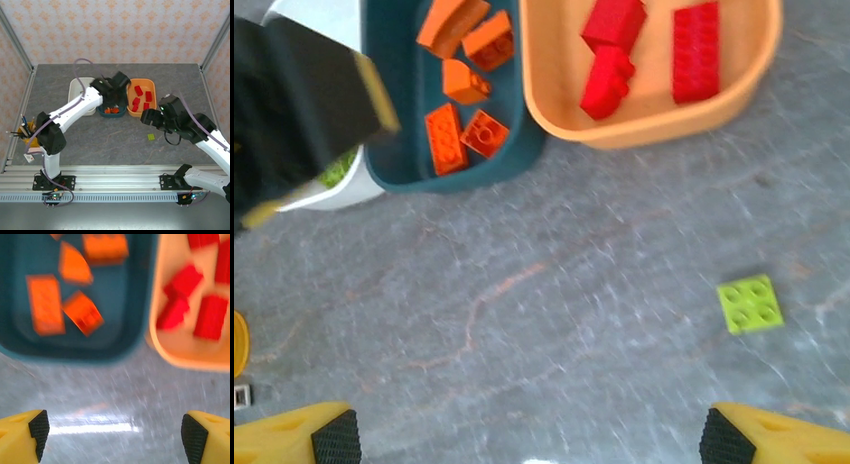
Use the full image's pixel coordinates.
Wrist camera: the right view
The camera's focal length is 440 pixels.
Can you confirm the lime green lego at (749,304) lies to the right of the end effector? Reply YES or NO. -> YES
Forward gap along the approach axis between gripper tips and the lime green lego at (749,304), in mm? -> 170
